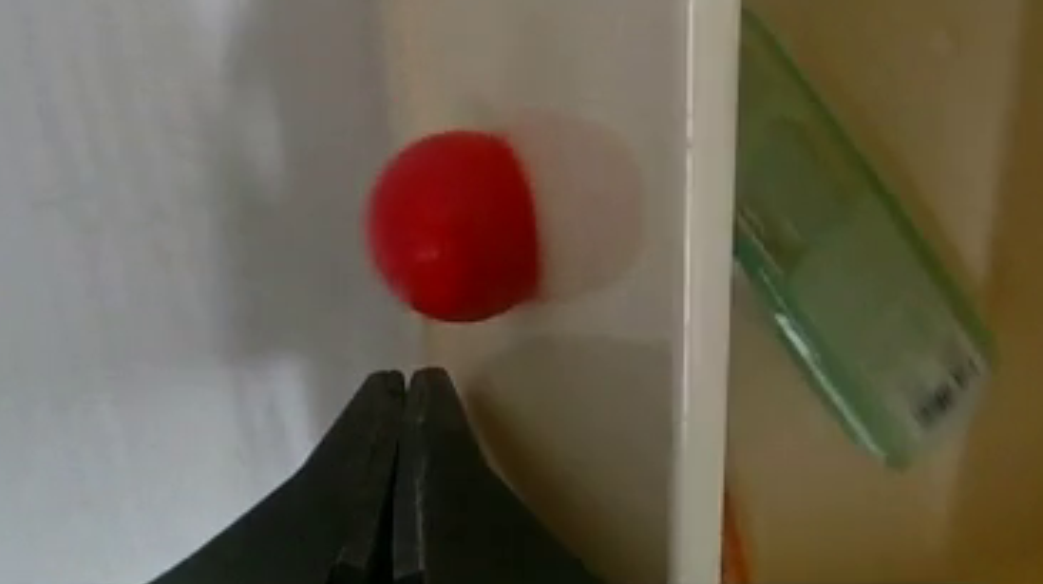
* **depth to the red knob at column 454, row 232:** 10.8cm
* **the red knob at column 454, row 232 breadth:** 1.7cm
